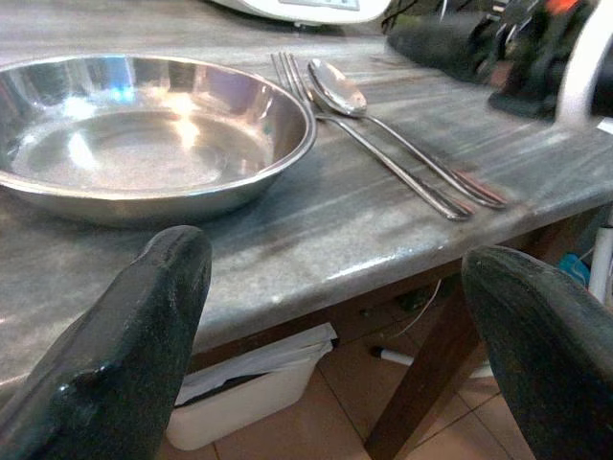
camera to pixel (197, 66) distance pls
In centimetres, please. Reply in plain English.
The camera is 23.6 cm from pixel (197, 66).
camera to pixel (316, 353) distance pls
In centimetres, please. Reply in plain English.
The camera is 70.4 cm from pixel (316, 353).
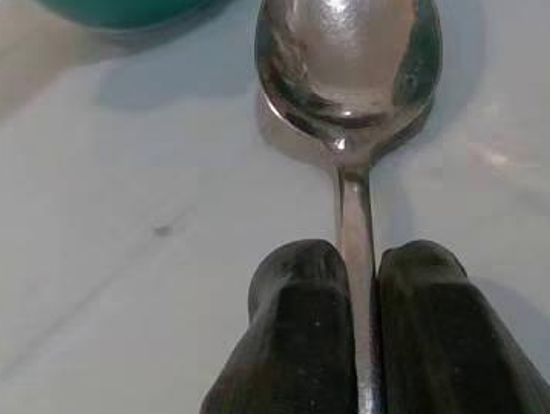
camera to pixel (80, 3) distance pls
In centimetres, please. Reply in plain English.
The camera is 17.0 cm from pixel (80, 3).
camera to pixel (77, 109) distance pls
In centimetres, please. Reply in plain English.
The camera is 17.5 cm from pixel (77, 109).
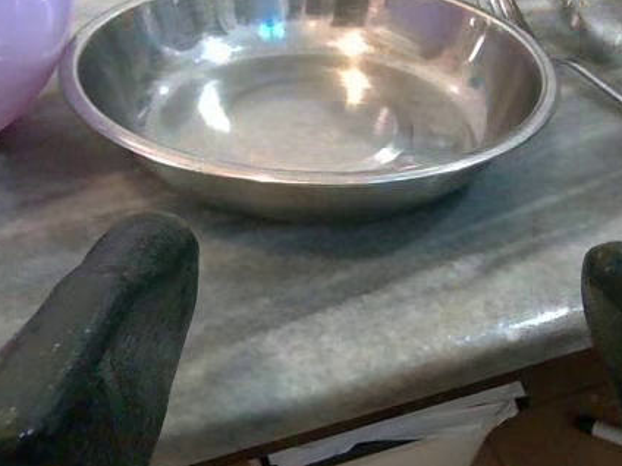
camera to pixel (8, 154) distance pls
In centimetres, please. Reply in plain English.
The camera is 19.7 cm from pixel (8, 154).
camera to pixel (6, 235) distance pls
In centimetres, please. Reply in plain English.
The camera is 16.8 cm from pixel (6, 235).
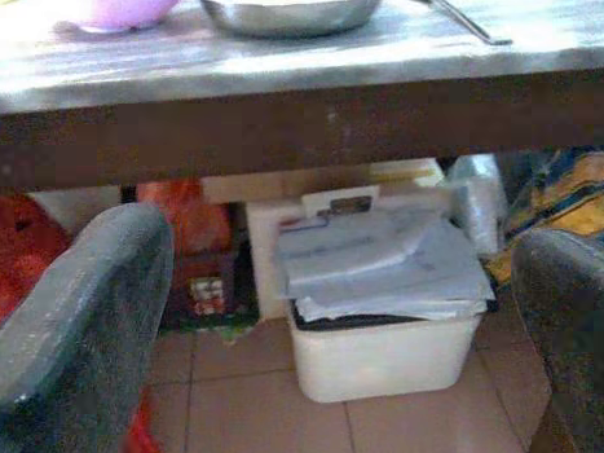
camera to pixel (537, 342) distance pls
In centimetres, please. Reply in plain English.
The camera is 9.4 cm from pixel (537, 342).
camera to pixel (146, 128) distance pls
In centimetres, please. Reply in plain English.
The camera is 36.7 cm from pixel (146, 128).
